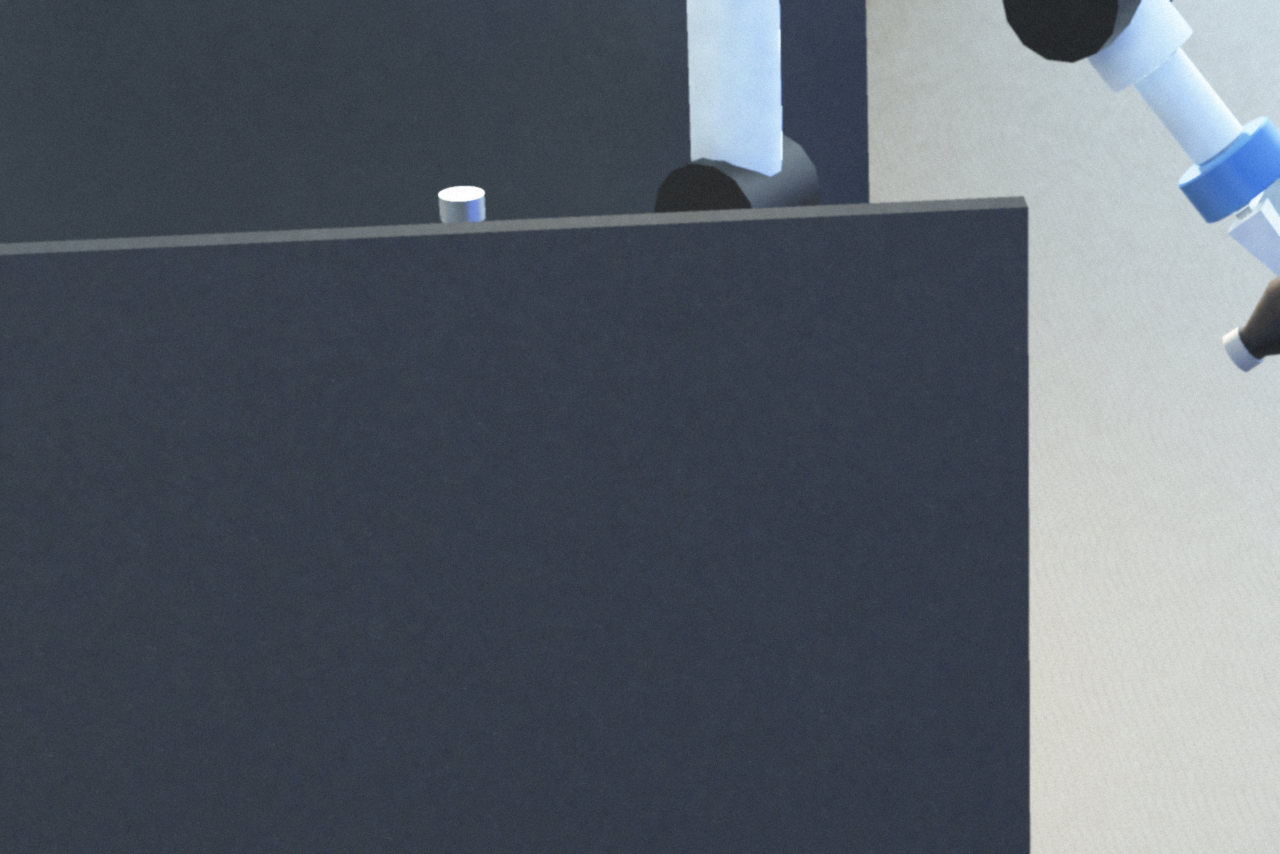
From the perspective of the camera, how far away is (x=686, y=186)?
3143 mm

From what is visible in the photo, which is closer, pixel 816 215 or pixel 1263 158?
pixel 816 215

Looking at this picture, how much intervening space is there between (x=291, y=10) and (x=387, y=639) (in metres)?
1.048

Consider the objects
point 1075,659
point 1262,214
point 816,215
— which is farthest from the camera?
point 1075,659

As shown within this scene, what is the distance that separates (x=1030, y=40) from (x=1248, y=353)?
27.4 cm

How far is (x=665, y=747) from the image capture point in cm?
246.5

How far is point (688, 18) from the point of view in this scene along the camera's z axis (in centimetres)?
312.4

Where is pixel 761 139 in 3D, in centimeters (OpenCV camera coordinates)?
(9.0, -21.4, 313.4)

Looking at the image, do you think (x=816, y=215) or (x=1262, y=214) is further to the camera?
(x=1262, y=214)

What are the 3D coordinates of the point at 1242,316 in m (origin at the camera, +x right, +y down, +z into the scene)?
(0.772, -0.142, 5.402)

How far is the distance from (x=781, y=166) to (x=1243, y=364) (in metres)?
0.406

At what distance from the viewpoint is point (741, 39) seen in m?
3.102

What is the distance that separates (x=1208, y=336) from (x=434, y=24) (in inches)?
85.04

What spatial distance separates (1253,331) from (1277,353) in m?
0.023

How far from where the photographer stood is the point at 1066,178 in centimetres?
597.1

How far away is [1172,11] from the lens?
9.513ft

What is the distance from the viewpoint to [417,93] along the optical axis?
339.7cm

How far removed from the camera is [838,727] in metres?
2.465

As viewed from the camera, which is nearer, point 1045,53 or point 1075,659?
point 1045,53

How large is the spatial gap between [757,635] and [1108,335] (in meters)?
2.968

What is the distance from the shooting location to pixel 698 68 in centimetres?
312.3

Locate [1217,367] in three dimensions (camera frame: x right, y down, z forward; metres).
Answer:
(0.717, -0.074, 5.230)

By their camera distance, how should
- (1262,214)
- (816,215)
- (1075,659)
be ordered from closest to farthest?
(816,215)
(1262,214)
(1075,659)
